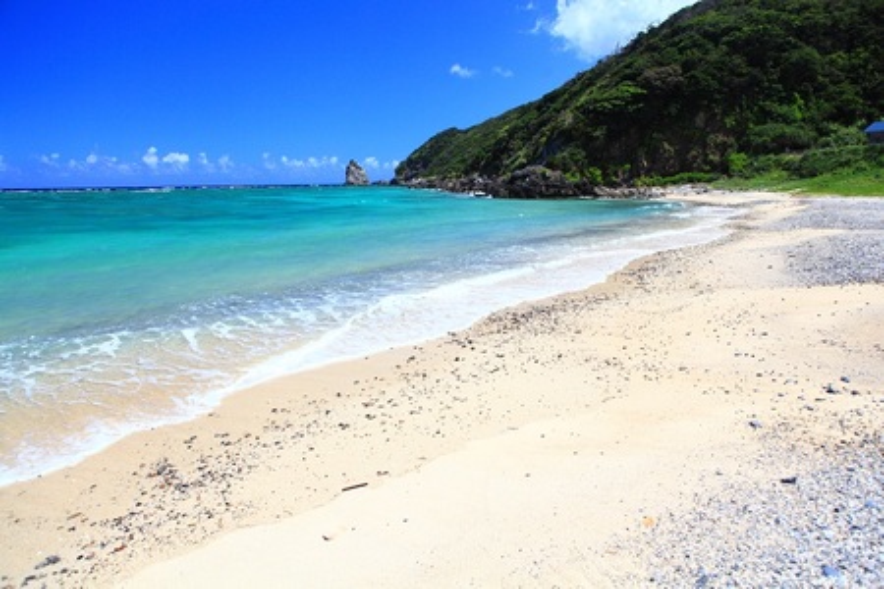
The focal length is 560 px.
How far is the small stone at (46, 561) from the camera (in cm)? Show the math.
Endpoints: (34, 567), (60, 559)
True span ≈ 24.1 cm
Span in pixels = √((60 - 34)² + (567 - 559)²) = 27 px
Distance from the camera = focal length × true span / span in pixels = 560 × 24.1 / 27 = 499.9 cm
